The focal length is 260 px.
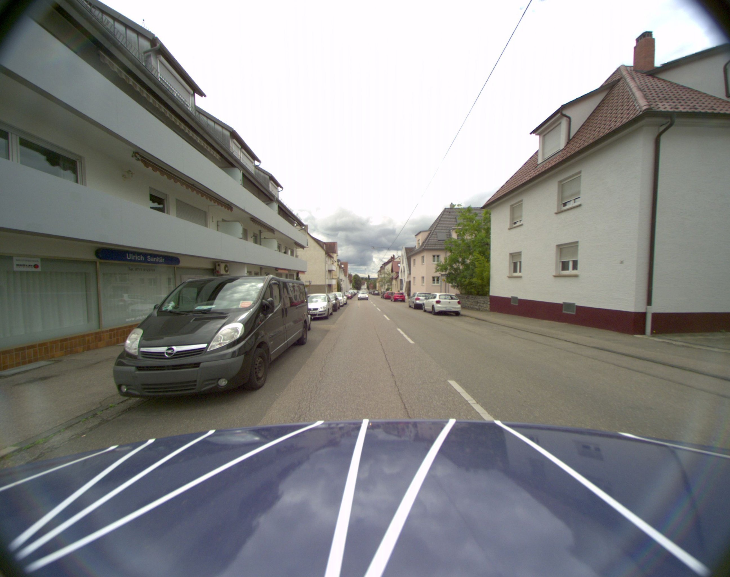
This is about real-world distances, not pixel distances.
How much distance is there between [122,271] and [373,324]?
9.33 metres

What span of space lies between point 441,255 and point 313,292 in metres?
22.2

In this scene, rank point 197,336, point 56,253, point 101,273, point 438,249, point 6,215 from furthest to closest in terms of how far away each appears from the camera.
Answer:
point 438,249
point 101,273
point 56,253
point 6,215
point 197,336

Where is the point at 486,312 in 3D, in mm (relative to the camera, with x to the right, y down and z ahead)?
(8631, 1536, 18479)

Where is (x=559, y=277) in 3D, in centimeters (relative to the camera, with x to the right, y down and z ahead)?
(890, -66, 1181)

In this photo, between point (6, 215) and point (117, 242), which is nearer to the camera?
point (6, 215)

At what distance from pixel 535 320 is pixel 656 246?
18.9 ft

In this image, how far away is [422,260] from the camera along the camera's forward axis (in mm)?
36989

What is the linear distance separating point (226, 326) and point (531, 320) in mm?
14409

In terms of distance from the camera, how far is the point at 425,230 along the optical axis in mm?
37401

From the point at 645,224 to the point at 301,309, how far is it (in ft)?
36.9

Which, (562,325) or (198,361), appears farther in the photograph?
(562,325)

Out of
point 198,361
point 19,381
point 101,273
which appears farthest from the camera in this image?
point 101,273

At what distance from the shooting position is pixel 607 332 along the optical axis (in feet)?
30.6

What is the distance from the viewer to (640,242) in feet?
27.2

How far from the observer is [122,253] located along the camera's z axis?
6.53m

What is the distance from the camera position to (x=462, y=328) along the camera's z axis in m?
11.3

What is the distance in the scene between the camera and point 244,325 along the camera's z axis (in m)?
4.00

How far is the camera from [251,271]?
56.4ft

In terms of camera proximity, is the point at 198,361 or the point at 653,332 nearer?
the point at 198,361

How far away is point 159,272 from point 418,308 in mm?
17088

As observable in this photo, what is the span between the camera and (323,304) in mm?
14663

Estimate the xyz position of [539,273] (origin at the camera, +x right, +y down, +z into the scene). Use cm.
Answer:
(875, -88, 1294)
